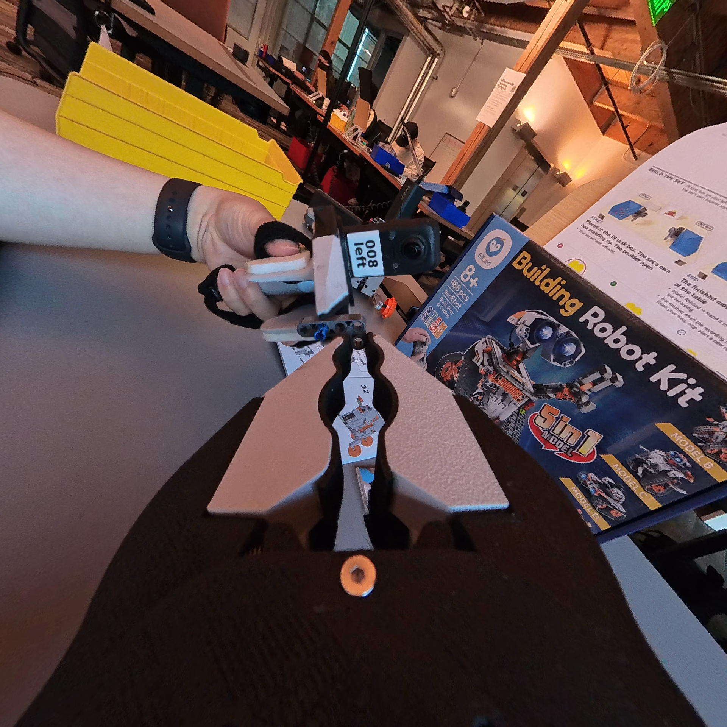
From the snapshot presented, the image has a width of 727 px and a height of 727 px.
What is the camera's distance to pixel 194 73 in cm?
124.1

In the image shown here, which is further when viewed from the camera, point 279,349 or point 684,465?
point 279,349

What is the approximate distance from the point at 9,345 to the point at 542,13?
657.7cm

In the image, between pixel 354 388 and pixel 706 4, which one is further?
pixel 706 4

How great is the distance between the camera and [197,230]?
0.25 meters

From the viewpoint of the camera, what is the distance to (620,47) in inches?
149.69

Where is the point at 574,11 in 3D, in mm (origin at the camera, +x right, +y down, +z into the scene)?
(1753, -2918, 2529)

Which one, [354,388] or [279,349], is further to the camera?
[354,388]

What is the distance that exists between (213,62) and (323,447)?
5.885 feet

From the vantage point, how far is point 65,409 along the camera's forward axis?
0.647 ft

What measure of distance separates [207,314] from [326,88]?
16.142 ft

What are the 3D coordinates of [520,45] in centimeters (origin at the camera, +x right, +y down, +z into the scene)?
(235.0, -477.2, 457.8)

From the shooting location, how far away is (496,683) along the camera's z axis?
0.04 m

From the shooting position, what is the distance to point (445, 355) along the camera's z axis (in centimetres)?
40.3

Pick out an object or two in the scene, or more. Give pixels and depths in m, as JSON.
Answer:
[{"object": "short blue pin", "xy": [319, 333], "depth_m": 0.142}, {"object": "black wristband", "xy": [173, 220], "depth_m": 0.248}, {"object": "small dark plastic peg", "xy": [357, 341], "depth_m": 0.140}, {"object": "grey table", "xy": [118, 393], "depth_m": 0.221}, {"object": "white printed sheet", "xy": [649, 236], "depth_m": 0.365}, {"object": "blue cardboard kit box", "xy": [551, 353], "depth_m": 0.303}]

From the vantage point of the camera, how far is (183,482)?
0.07 metres

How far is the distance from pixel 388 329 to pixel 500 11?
6766mm

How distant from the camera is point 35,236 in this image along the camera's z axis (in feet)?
0.76
